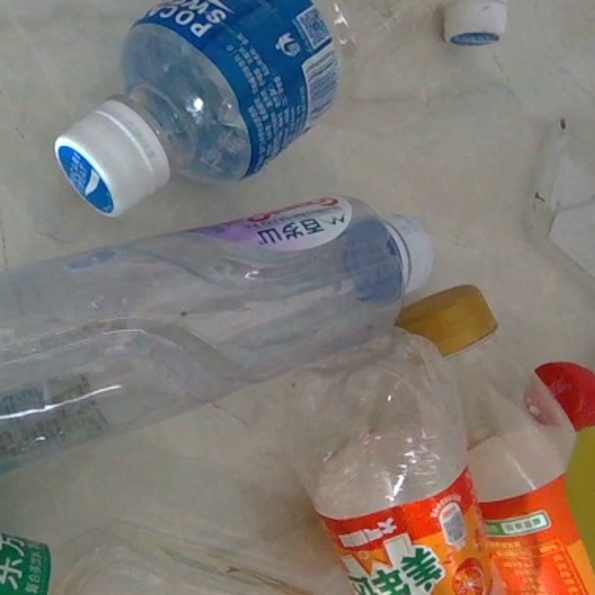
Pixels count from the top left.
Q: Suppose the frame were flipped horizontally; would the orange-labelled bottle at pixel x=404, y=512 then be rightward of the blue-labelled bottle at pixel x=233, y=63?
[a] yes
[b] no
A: b
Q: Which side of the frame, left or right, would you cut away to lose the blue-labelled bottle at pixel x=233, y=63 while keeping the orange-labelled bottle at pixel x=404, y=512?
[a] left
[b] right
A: a
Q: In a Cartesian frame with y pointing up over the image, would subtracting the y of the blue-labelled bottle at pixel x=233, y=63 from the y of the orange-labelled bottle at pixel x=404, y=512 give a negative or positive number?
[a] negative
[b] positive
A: a
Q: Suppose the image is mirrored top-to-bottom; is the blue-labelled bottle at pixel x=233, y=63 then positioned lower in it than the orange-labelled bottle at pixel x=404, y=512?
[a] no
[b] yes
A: b
